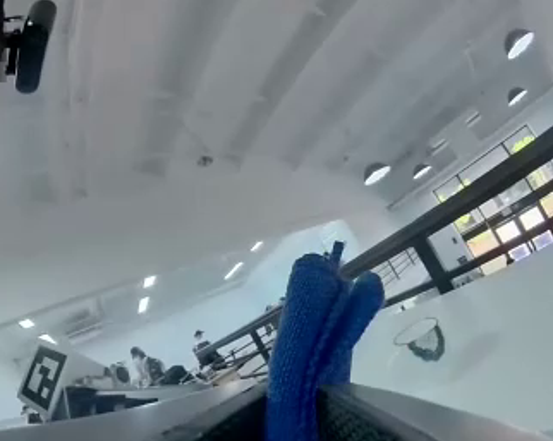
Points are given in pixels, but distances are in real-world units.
how far is it the spot at pixel (x=232, y=210) to the spot at pixel (x=164, y=112)

1.97 m

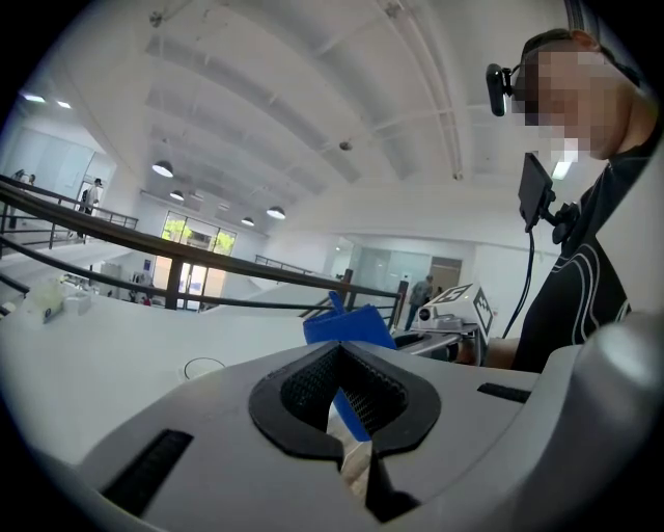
how far is it the spot at pixel (x=292, y=210) to the mug at pixel (x=205, y=367)

6.52 m

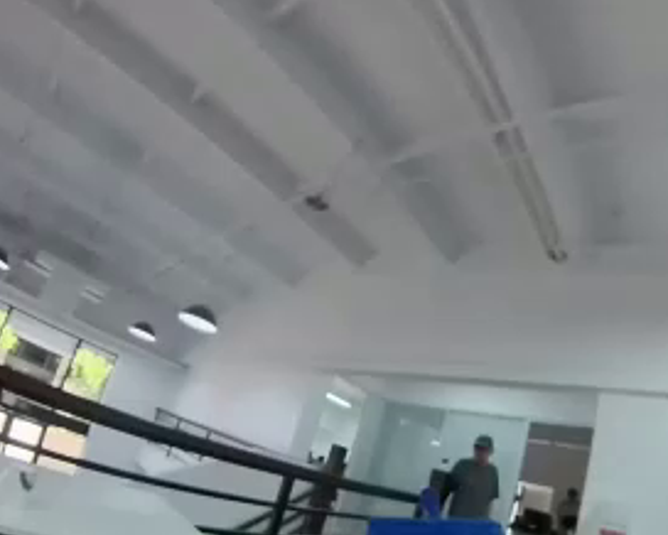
how far is it the spot at pixel (x=77, y=283) to the spot at pixel (x=320, y=136)

5.98 m

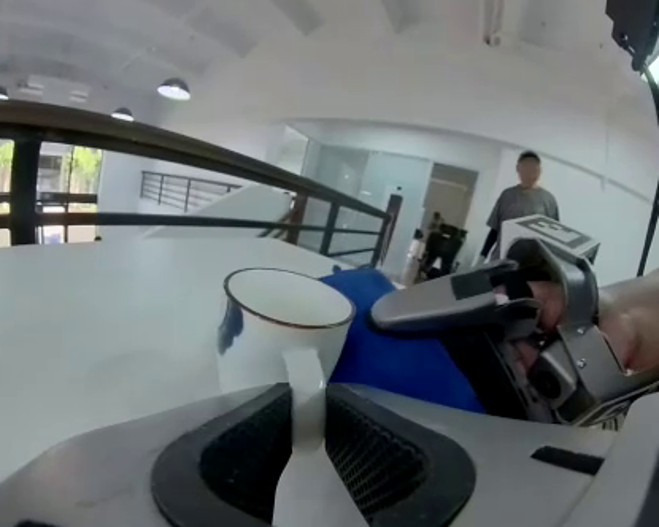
how far is it the spot at pixel (x=443, y=253) to the spot at pixel (x=269, y=146)

3.65 m

